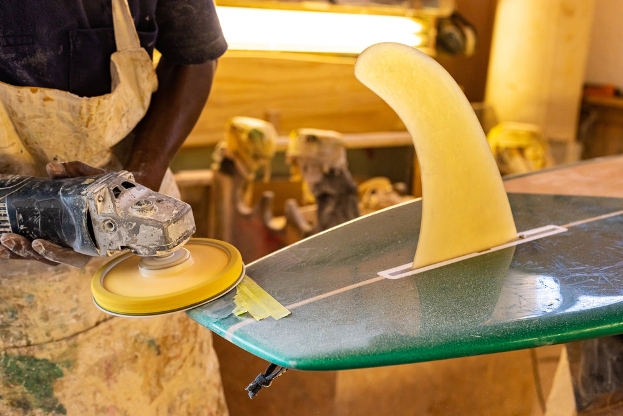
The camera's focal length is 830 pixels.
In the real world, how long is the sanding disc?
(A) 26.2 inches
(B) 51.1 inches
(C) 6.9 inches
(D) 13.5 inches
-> C
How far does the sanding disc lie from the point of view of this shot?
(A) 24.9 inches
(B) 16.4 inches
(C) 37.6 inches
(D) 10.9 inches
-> C
